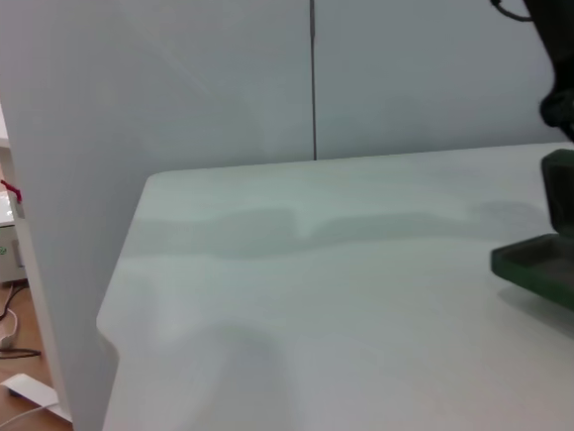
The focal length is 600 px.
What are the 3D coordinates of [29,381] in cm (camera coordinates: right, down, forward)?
(-65.1, 42.0, 153.4)

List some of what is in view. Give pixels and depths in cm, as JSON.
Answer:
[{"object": "case", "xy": [553, 261], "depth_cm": 42.8}]

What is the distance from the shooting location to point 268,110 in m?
0.792

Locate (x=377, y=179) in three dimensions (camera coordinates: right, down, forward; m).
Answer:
(0.110, -0.043, 0.728)

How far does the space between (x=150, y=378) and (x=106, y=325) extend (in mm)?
75

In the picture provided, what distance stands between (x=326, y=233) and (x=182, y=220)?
15.0cm

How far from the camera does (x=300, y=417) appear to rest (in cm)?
32.8

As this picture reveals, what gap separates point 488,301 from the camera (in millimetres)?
442

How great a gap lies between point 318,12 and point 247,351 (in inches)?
19.70

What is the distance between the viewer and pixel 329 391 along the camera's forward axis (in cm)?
34.8

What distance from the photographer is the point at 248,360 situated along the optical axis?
0.378 m

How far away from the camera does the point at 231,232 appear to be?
22.80 inches

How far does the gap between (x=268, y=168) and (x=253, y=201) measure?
0.132 meters

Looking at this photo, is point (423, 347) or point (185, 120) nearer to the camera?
point (423, 347)

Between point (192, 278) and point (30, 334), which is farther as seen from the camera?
point (30, 334)

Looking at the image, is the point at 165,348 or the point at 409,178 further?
the point at 409,178

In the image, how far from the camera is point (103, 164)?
0.788 meters

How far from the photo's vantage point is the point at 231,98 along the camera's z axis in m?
0.778
